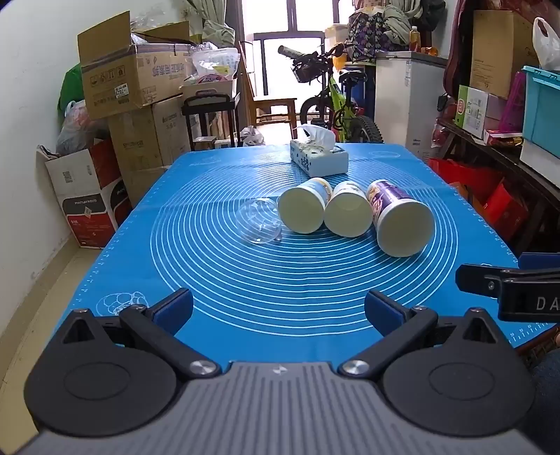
Is the white freezer seen at <410, 102> more remote from the camera than the spot at pixel <368, 71>? Answer yes or no.
No.
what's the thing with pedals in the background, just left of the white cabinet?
a bicycle
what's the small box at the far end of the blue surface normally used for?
dispensing tissues
What's the depth to the spot at pixel <139, 123>? A rough figure will do. Spell it out.
Seven hundred ninety-seven millimetres.
From where the camera sits, does the tissue box seen at <319, 158> lie nearer than the spot at pixel <155, 71>? Answer yes or no.
Yes.
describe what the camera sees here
A black gripper faces a blue surface with several cups lying on their sides and a tissue box, with cardboard boxes and household clutter around the room.
please estimate depth for the blue mat seen at <245, 280>
A rough figure will do. Spell it out.
Three hundred five millimetres.
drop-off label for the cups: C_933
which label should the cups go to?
C_933
